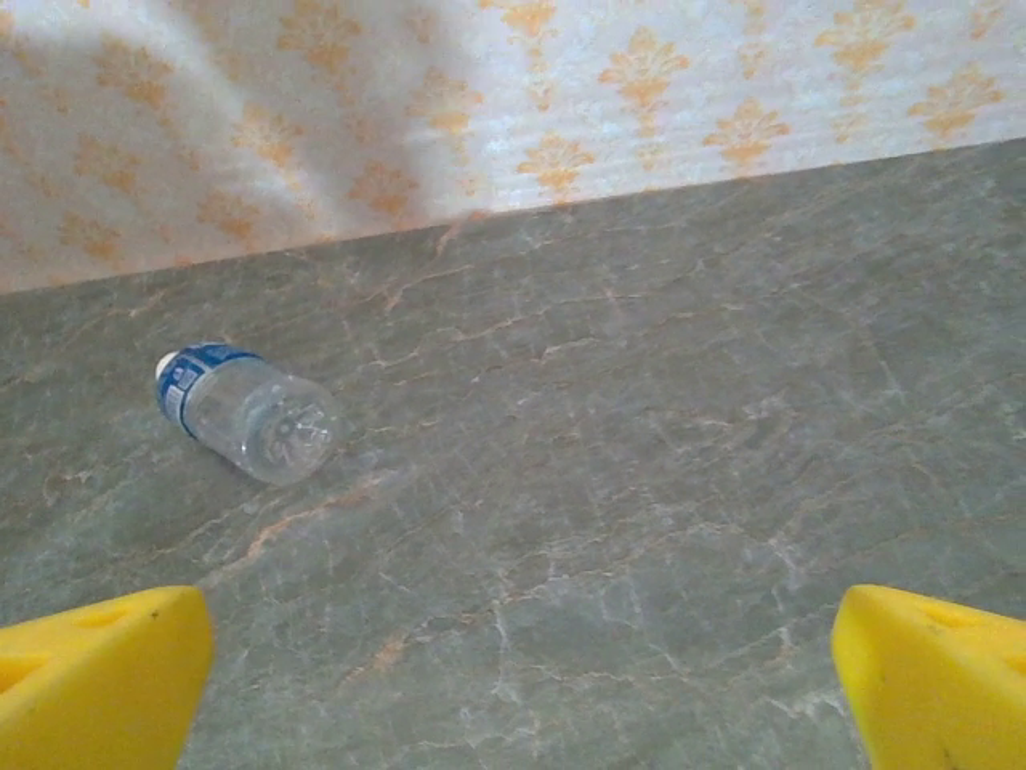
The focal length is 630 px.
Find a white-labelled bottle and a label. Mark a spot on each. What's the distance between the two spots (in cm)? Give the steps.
White-labelled bottle: pixel (268, 421), depth ≈ 34.9 cm
Label: pixel (194, 361), depth ≈ 39.2 cm
Difference across the image ≈ 7.3 cm
Depth difference = 39.2 - 34.9 = 4.3 cm
Straight-line distance = √(difference across the image² + depth difference²) = √(7.3² + 4.3²) = 8.5 cm
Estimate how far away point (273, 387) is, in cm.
35.4
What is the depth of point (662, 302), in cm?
42.8
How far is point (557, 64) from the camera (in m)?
0.428
